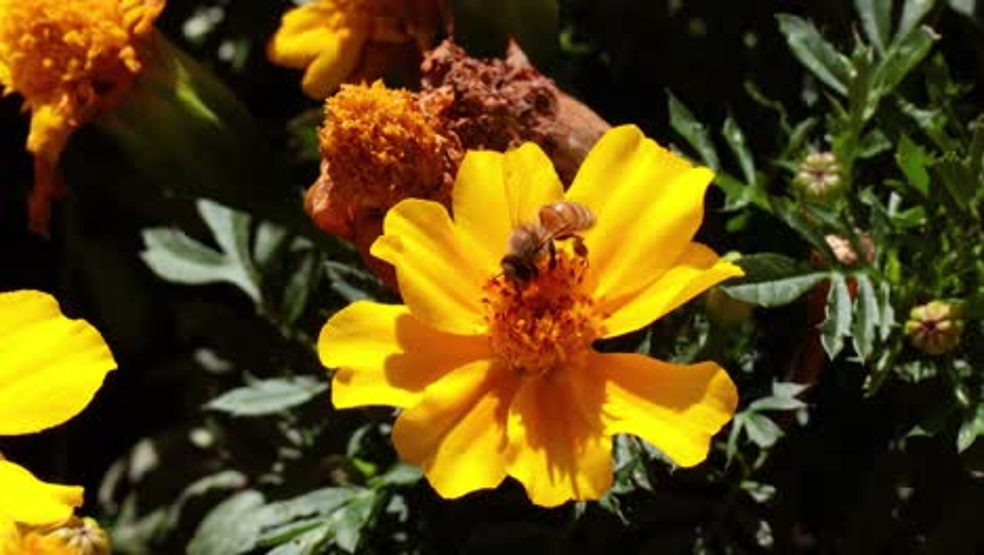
Prompt: Could you estimate how far the bee @ (545, 236) is from the camera? Report lengths in inches. Roughly is fine.
Response: 11

Prompt: What's the depth of the yellow marigold flower @ (537, 329) in this frame? Report lengths in inches. Roughly is fine.
Response: 11

Prompt: So which is further, the flower disc florets @ (543, 316) or the point at (610, 78)?
Response: point at (610, 78)

